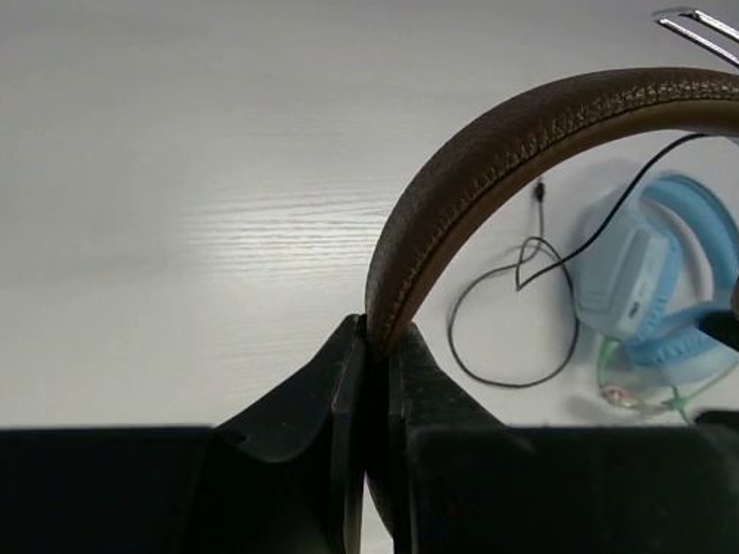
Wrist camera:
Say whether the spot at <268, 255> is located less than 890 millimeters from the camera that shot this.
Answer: Yes
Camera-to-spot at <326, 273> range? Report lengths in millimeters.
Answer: 456 millimeters
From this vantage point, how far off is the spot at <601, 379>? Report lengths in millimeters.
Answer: 531 millimeters
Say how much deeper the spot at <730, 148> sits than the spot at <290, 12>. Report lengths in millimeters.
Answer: 183 millimeters
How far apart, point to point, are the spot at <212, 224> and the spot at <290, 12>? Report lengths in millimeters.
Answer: 196 millimeters
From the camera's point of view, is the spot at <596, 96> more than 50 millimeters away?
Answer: Yes
